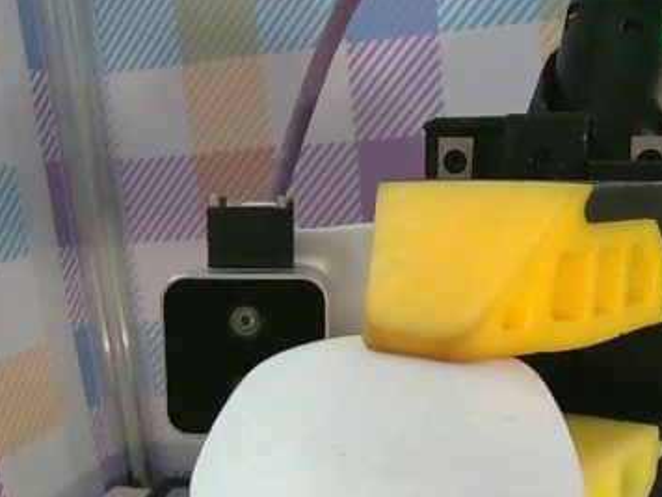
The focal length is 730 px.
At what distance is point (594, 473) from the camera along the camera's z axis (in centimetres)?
11.6

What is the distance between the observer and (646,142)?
0.161 meters

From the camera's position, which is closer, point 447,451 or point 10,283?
point 447,451

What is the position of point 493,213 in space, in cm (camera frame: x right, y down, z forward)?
(2.3, -0.5, 10.4)

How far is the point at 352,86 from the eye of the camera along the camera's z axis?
0.697 meters

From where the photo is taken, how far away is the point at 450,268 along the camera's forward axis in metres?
0.098

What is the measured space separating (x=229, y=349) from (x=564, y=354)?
0.081 metres

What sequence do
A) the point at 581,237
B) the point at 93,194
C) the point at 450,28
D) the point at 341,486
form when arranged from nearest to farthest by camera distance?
the point at 341,486
the point at 581,237
the point at 450,28
the point at 93,194

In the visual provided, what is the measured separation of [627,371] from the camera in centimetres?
15.2

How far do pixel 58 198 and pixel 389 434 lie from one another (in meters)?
0.767

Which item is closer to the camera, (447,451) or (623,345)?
(447,451)

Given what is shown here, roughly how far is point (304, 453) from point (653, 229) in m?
0.081

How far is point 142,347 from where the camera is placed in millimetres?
832

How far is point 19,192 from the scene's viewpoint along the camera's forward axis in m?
0.736

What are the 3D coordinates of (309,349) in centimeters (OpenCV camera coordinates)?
(-0.3, 1.3, 9.8)

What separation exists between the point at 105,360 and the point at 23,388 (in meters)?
0.106

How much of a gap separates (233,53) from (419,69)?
188mm

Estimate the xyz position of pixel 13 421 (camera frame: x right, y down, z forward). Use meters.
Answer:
(-0.299, 0.164, 0.707)

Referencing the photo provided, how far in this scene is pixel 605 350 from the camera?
0.154 metres

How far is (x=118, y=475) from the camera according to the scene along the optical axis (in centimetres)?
82.8

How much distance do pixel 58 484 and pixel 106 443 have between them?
7.8 centimetres

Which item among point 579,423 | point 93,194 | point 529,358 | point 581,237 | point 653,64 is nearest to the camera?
point 581,237

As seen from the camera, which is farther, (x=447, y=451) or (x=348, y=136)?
(x=348, y=136)
